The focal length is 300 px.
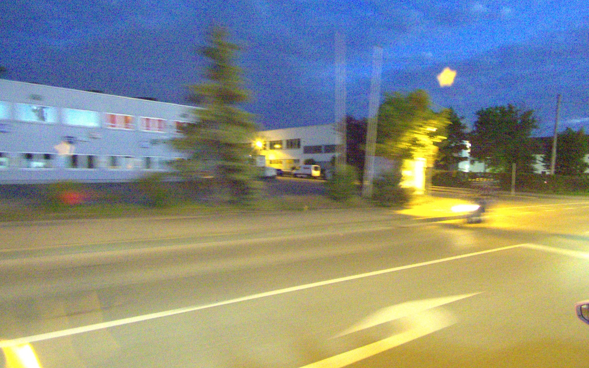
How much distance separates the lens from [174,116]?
26.9m

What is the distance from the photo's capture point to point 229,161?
34.6 ft

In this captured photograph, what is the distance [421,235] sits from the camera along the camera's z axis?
8525 millimetres

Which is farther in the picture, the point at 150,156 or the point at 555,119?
the point at 555,119

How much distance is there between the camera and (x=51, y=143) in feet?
70.9

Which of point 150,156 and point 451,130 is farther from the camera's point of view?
point 451,130

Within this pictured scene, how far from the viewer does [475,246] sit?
727 centimetres

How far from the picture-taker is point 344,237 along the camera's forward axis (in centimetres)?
813

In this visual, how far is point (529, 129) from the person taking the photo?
39.9 meters

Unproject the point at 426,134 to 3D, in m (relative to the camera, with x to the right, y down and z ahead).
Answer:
(6.47, -2.33, 14.90)

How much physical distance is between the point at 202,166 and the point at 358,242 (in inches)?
210

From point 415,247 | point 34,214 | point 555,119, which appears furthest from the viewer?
point 555,119

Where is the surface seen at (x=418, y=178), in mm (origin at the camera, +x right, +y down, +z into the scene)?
(7288, -316, 17799)

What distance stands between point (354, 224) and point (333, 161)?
45.5 m

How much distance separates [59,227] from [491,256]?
972 centimetres

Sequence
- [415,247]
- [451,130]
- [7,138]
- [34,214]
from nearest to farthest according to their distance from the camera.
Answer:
1. [415,247]
2. [34,214]
3. [7,138]
4. [451,130]

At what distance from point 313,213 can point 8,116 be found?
22201 millimetres

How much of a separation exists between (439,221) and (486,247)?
15.4ft

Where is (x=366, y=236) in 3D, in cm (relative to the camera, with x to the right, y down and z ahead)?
(199, 140, 843)

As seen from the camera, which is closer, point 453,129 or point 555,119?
point 555,119

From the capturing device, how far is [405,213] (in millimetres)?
12607

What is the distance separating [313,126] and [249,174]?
169ft

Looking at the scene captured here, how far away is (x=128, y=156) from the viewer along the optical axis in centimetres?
2479
